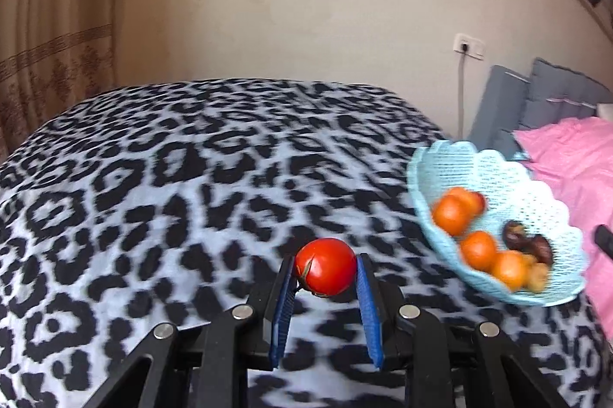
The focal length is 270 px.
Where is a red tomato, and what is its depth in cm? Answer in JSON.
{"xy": [327, 264], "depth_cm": 10.9}
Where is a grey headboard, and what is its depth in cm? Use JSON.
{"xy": [517, 102], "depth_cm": 99.2}
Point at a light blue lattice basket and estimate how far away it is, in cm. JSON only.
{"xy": [447, 164], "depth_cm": 28.1}
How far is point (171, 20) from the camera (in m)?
0.722
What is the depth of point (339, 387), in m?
0.126
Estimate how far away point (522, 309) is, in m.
0.174
